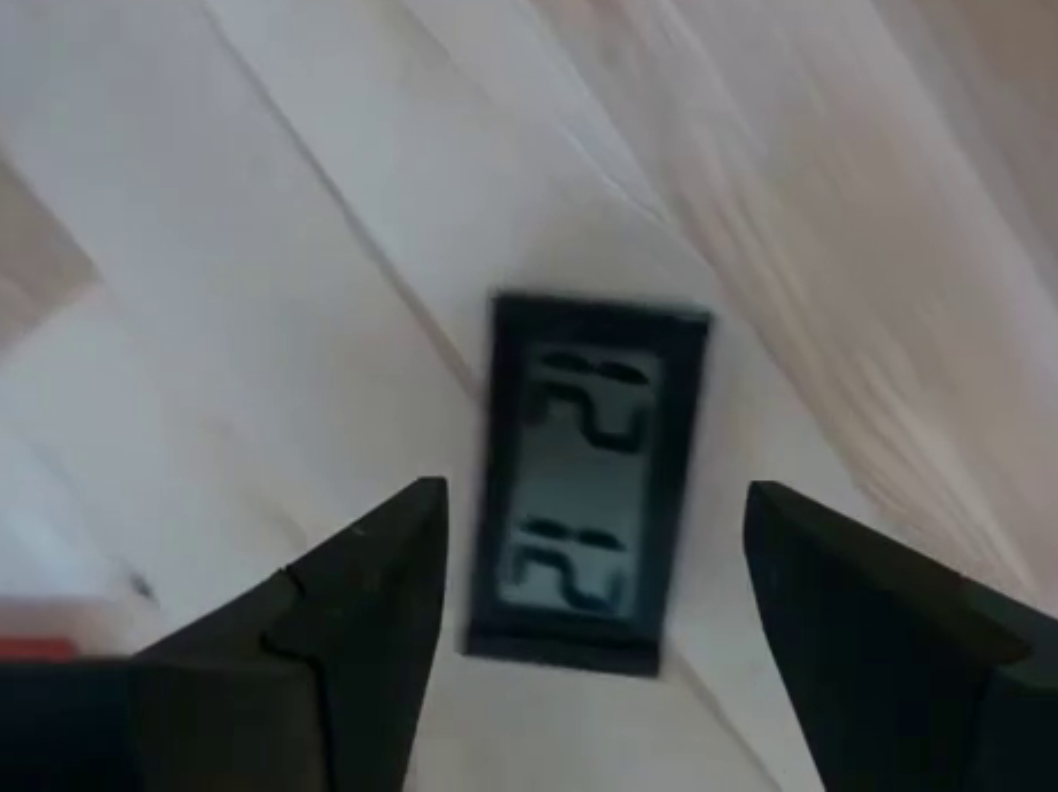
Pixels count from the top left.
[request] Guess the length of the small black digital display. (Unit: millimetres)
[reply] 62 millimetres.
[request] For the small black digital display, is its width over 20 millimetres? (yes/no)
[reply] Yes.
